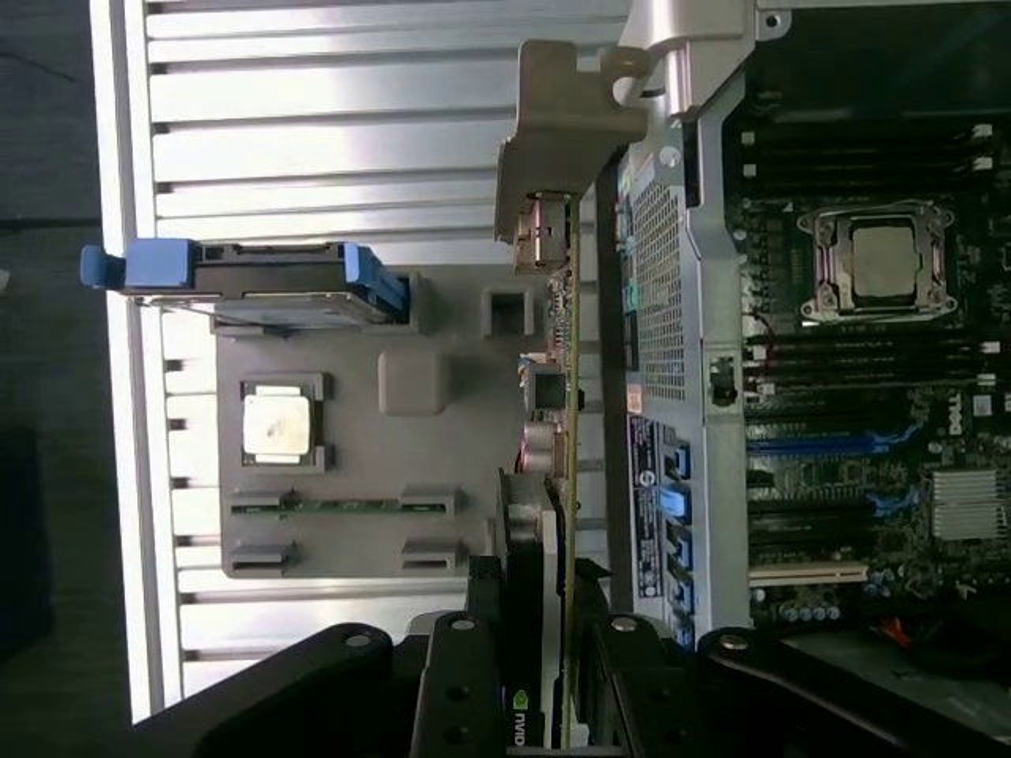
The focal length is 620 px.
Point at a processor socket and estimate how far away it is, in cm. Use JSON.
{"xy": [879, 253], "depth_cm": 39.2}
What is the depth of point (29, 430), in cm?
137.1
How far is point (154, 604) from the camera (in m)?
0.428
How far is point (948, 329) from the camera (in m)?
0.398
